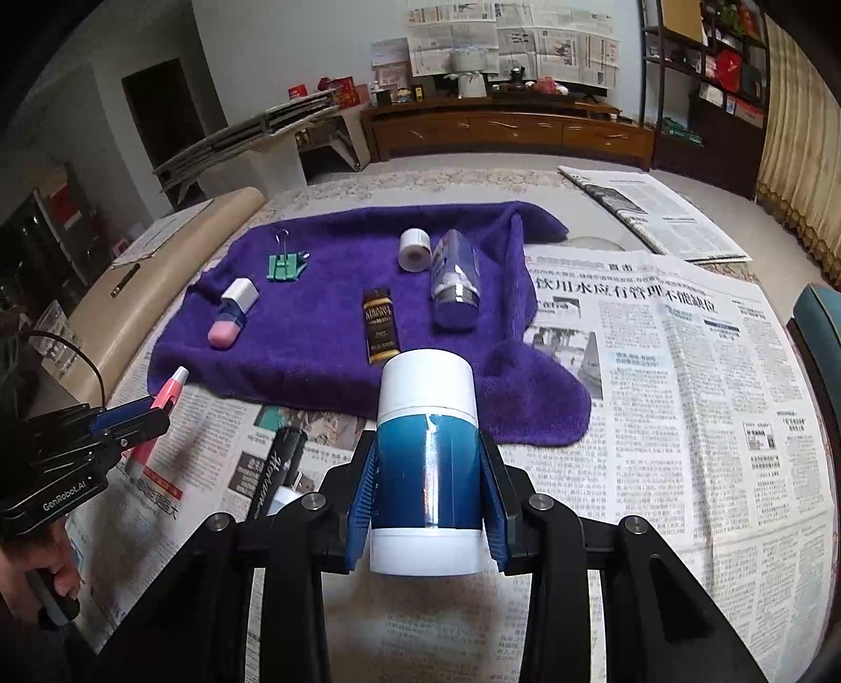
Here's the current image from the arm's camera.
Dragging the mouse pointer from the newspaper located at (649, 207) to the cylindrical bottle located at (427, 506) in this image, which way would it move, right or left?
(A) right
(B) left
B
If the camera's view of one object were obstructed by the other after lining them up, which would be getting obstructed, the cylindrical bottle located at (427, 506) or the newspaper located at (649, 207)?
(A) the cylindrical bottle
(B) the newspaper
B
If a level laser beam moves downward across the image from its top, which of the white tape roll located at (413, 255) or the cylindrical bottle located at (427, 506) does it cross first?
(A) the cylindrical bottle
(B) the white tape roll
B
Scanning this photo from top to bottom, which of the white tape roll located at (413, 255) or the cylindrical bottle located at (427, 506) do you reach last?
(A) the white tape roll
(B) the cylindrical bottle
B
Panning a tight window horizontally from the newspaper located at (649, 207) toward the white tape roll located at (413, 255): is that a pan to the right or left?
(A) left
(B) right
A
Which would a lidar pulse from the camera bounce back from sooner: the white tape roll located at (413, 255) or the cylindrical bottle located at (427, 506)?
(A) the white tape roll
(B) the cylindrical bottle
B
